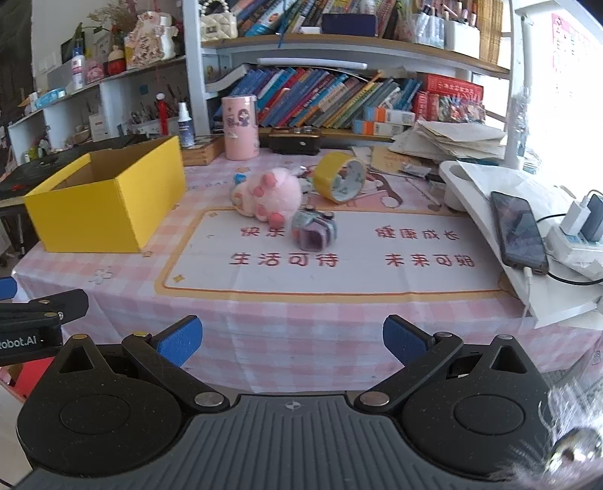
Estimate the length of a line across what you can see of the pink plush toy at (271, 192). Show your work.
True span ≈ 8.6 cm
Edges: (251, 216), (289, 171)
Span in pixels = sqrt((289 - 251)^2 + (216 - 171)^2) = 59 px
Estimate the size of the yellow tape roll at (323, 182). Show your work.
True span ≈ 7.6 cm
Edges: (327, 198), (350, 156)
Span in pixels = sqrt((350 - 327)^2 + (198 - 156)^2) = 48 px
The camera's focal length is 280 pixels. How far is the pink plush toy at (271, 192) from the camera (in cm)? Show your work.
Depth = focal length * true span / span in pixels = 280 * 8.6 / 59 = 40.8 cm
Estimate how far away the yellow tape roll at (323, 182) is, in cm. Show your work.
Depth = focal length * true span / span in pixels = 280 * 7.6 / 48 = 44.3 cm
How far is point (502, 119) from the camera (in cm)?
60.0
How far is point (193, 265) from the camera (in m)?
0.338
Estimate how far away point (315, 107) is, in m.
0.740
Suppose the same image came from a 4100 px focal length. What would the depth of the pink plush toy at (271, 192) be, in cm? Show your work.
Depth = focal length * true span / span in pixels = 4100 * 8.6 / 59 = 597.6 cm
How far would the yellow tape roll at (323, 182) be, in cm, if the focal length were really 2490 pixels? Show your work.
Depth = focal length * true span / span in pixels = 2490 * 7.6 / 48 = 394.2 cm
